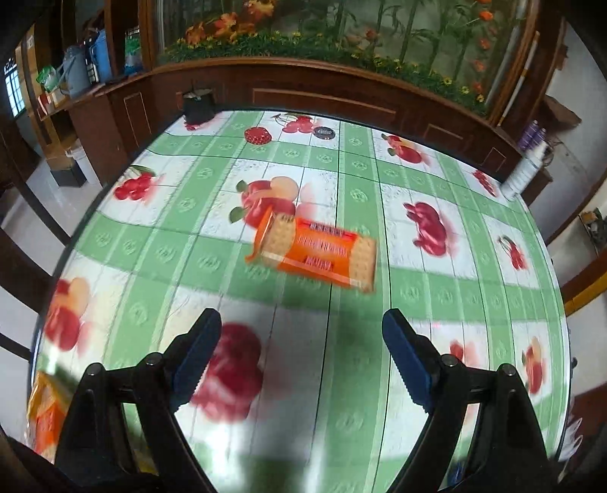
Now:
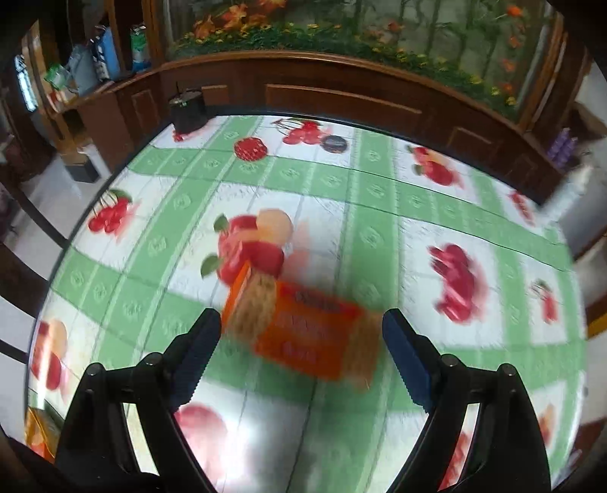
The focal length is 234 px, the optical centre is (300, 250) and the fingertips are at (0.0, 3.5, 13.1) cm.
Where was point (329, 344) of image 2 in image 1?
[339, 256]
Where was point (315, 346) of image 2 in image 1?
[329, 258]
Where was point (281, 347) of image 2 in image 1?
[304, 260]
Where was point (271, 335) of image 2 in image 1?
[294, 251]
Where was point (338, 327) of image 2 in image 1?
[343, 245]
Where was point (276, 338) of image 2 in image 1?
[299, 254]
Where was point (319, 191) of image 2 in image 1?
[316, 165]
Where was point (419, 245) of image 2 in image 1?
[396, 202]
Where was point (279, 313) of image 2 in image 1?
[299, 237]
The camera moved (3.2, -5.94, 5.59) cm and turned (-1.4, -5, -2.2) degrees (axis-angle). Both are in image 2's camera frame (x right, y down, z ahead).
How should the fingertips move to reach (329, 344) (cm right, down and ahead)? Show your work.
In image 1: (339, 256)
Lens distortion: small
Corrected for the turn = (339, 256) rotated by (1.4, 5, 2.2) degrees = (360, 252)
Parallax in y = 252 - 344 = -92 px
Pixels from centre = 252 - 250 = 2 px
Depth = (focal length * move down - pixels from centre * move ahead) / parallax = (234 * (-5.94) - 2 * 5.59) / (-92) = (-1389.96 - 11.18) / (-92) = -1401.14 / (-92) = 15.2 cm
Right of the camera: about 2.0 cm
Down from the camera: about 6.5 cm
From the fingertips = (right, down, depth) - fingertips = (2.0, 6.5, 15.2) - (0.0, 3.5, 13.1) = (2.0, 3.0, 2.1) cm
Between the fingers? no
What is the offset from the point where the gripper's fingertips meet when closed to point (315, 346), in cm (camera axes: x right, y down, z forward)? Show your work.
In image 1: (329, 258)
Lens distortion: small
Corrected for the turn = (329, 258) rotated by (1.4, 5, 2.2) degrees = (350, 254)
Parallax in y = 254 - 346 = -92 px
Pixels from centre = 254 - 250 = 4 px
Depth = (focal length * move down - pixels from centre * move ahead) / parallax = (234 * (-5.94) - 4 * 5.59) / (-92) = (-1389.96 - 22.36) / (-92) = -1412.32 / (-92) = 15.4 cm
Right of the camera: about 1.0 cm
Down from the camera: about 6.6 cm
From the fingertips = (right, down, depth) - fingertips = (1.0, 6.6, 15.4) - (0.0, 3.5, 13.1) = (1.0, 3.1, 2.3) cm
Between the fingers? no
